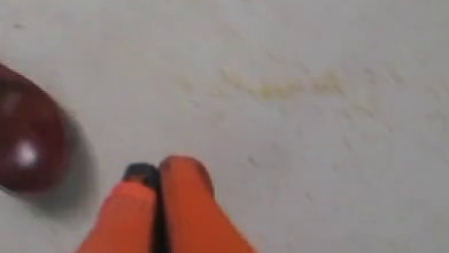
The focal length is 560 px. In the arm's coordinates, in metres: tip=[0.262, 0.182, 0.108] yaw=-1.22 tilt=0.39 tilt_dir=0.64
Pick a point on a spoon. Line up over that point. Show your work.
Spoon: pixel (14, 122)
Going straight down, the gripper lands at: (185, 137)
Gap right in the image ≈ -0.068 m
Gap up in the image ≈ 0.007 m
Image right, in the arm's axes = (cos(yaw), sin(yaw)) = (cos(-1.22), sin(-1.22)) = (0.344, -0.939)
Image up, in the arm's axes = (-sin(yaw), cos(yaw)) = (0.939, 0.344)
Move = gap right × image right + gap up × image up = -0.068 × (0.344, -0.939) + 0.007 × (0.939, 0.344) = (-0.017, 0.066) m
New position = tip + move = (0.262, 0.182) + (-0.017, 0.066) = (0.245, 0.248) m
Length of the move = √((-0.017)² + 0.066²) = 0.068 m
Already lined up (within 0.02 m)? 0.068 ≥ 0.02, so no
